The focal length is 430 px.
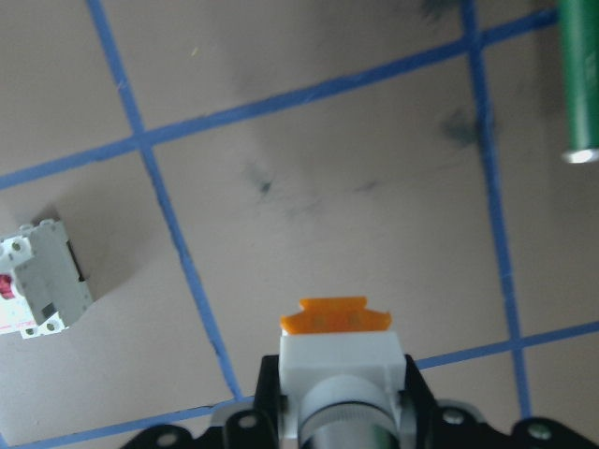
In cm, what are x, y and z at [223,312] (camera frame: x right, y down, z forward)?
(-6.8, 7.6, 36.0)

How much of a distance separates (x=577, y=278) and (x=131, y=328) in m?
0.367

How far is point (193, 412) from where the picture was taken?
39.1 cm

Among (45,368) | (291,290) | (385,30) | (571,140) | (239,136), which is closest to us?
(571,140)

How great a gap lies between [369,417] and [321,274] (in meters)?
0.234

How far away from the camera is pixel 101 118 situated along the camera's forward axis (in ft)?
1.042

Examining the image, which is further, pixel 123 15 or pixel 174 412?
pixel 174 412

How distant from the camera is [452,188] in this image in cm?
32.3

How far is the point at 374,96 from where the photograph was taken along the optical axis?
306mm

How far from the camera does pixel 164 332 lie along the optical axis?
368mm

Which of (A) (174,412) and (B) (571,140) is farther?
(A) (174,412)

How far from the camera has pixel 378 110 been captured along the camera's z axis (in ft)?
1.014

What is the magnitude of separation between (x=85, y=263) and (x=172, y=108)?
148mm

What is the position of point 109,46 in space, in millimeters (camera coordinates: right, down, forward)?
(-137, -123, 303)

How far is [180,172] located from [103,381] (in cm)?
20.7

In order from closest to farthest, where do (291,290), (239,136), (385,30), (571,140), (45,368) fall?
(571,140) → (385,30) → (239,136) → (291,290) → (45,368)

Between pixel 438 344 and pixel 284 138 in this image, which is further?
pixel 438 344

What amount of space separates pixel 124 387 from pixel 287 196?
0.230 meters

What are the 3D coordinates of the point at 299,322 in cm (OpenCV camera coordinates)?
(-0.2, 3.4, 14.7)

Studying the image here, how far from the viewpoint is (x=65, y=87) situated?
31.2cm

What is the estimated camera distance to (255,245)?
342 millimetres

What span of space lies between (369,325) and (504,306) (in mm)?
251

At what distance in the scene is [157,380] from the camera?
1.255 feet
